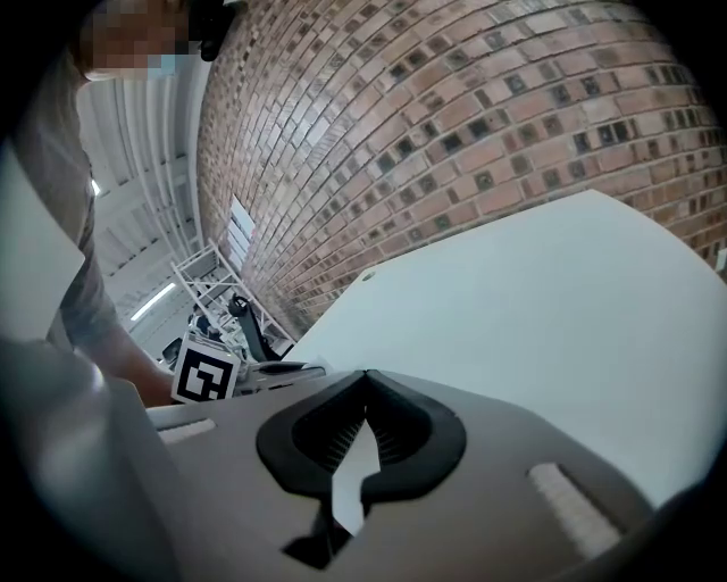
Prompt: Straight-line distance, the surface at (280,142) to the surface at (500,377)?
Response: 93.5 centimeters

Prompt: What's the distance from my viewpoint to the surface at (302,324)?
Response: 167.6 centimeters

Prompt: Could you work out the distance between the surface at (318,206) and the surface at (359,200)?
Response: 20.6 centimeters

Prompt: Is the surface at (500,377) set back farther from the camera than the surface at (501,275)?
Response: Nope

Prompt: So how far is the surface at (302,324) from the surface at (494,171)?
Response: 179.4 centimeters

